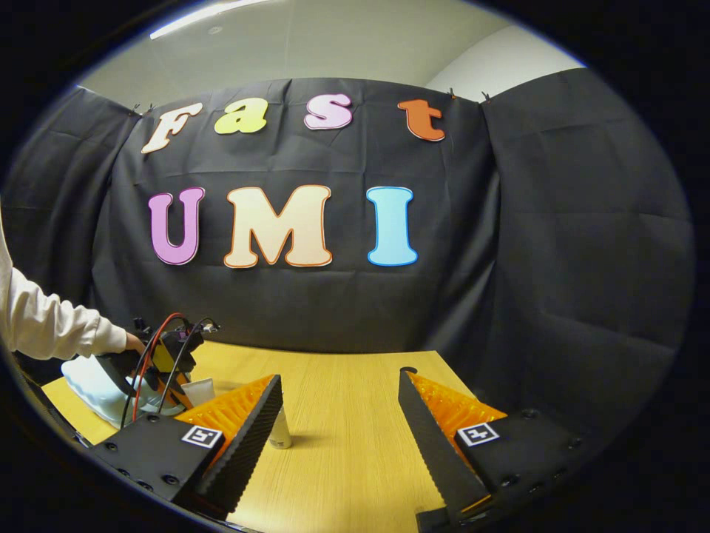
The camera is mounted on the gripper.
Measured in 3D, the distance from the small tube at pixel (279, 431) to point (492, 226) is 96 centimetres.
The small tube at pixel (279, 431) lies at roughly 29 centimetres from the camera.
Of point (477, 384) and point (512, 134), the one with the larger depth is point (477, 384).
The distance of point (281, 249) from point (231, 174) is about 42 centimetres.
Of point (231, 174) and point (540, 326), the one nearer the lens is point (540, 326).
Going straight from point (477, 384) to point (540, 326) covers 45 centimetres.
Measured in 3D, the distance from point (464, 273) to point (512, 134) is 69 centimetres.
